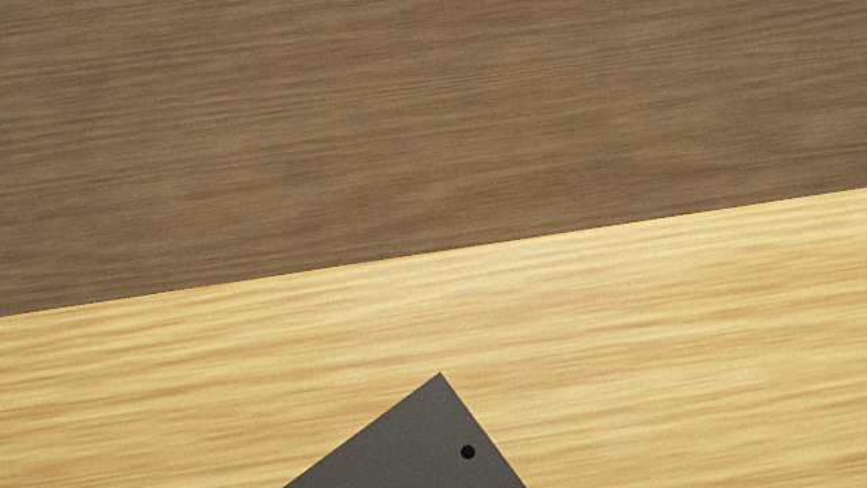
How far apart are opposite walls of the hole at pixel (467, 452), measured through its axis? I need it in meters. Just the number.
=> 0.005
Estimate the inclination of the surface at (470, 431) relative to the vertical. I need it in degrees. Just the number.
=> 90
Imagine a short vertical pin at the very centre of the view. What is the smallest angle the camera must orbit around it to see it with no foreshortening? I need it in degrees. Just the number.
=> 74
